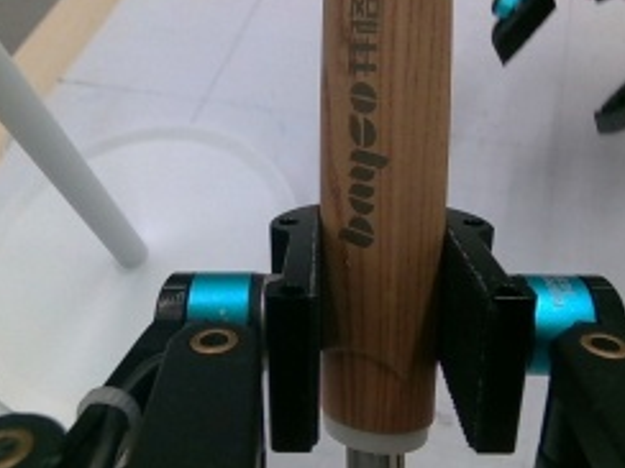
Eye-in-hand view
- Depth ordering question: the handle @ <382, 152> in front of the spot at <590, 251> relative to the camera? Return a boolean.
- true
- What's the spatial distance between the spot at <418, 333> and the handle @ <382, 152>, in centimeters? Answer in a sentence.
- The estimated distance from the handle @ <382, 152> to the spot at <418, 333> is 2.8 cm.
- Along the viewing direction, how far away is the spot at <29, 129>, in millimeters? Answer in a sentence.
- From where the picture was taken, the spot at <29, 129> is about 231 mm away.
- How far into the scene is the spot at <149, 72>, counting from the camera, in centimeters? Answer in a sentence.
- Along the camera's viewing axis, the spot at <149, 72> is 44.2 cm out.
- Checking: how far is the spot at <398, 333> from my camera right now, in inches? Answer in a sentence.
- Relative to the camera, the spot at <398, 333> sits at a depth of 3.3 in.
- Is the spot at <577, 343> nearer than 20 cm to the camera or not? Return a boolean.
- true
